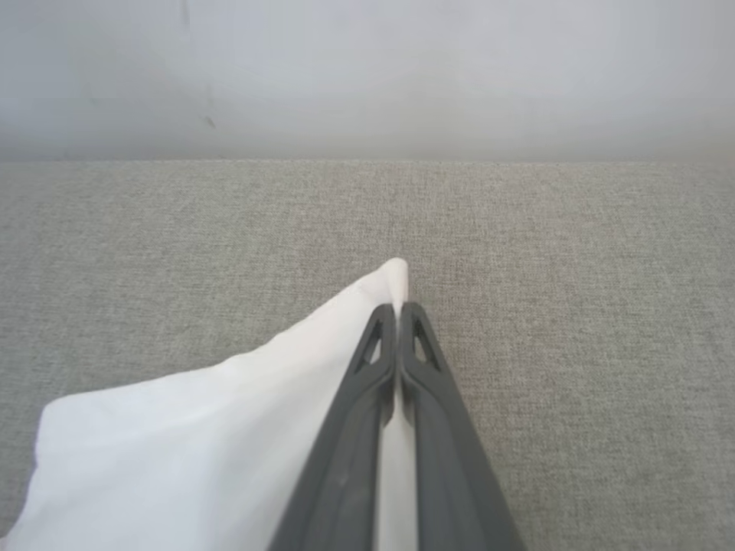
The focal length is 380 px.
Give me the range from the camera to the pale wall at (410, 69).
1: 0.08 m
2: 0.15 m
3: 0.05 m
4: 0.27 m
Answer: 4
Give me the range from the camera to the spot at (635, 193).
1: 0.15 m
2: 0.28 m
Answer: 1
Give me the range from the camera to the spot at (233, 507).
1: 0.11 m
2: 0.07 m
Answer: 1
